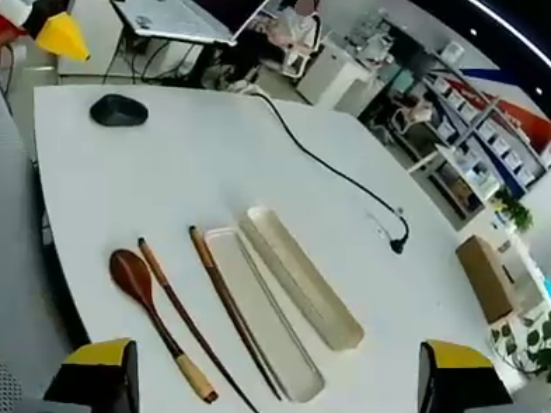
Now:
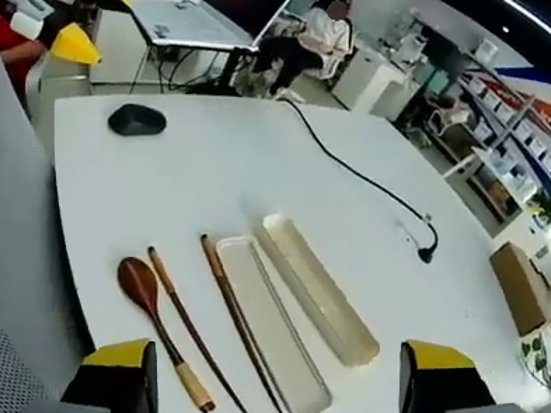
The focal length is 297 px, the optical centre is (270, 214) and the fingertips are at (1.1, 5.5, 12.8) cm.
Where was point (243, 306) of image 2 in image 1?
[235, 296]
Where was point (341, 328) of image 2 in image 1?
[328, 315]
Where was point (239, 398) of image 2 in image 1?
[239, 386]
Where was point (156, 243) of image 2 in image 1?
[145, 235]
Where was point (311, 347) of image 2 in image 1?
[302, 334]
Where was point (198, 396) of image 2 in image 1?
[200, 387]
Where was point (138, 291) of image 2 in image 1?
[131, 284]
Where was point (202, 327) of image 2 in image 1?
[198, 318]
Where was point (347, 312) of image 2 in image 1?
[332, 300]
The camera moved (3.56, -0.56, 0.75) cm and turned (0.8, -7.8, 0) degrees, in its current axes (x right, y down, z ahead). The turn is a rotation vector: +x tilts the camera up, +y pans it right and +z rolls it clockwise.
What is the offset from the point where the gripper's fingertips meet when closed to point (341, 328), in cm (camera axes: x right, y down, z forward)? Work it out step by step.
In image 1: (328, 315)
Lens distortion: too large to triangulate
Depth by eye ≈ 35.9 cm
Right of the camera ≈ 9.2 cm
Down from the camera ≈ 14.8 cm
Offset = (right, down, depth) - fingertips = (9.2, 14.8, 35.9) - (1.1, 5.5, 12.8) = (8.1, 9.3, 23.1) cm
Would the fingertips close on that exact spot? no
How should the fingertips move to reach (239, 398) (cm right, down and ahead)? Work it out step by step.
In image 1: (239, 386)
Lens distortion: noticeable, but triangulation still works here
Without the rotation = (239, 386) rotated by (-0.8, 7.8, 0) degrees = (279, 391)
Disparity in x = 279 - 239 = 40 px
Pixels from centre = 279 - 270 = 9 px
Depth = (focal length * move right - pixels from centre * move ahead) / disparity = (297 * 3.56 - 9 * 0.75) / 40 = (1057.32 - 6.75) / 40 = 1050.57 / 40 = 26.3 cm
Right of the camera ≈ -3.2 cm
Down from the camera ≈ 19.0 cm
Offset = (right, down, depth) - fingertips = (-3.2, 19.0, 26.3) - (1.1, 5.5, 12.8) = (-4.3, 13.5, 13.5) cm
Would the fingertips close on that exact spot? no
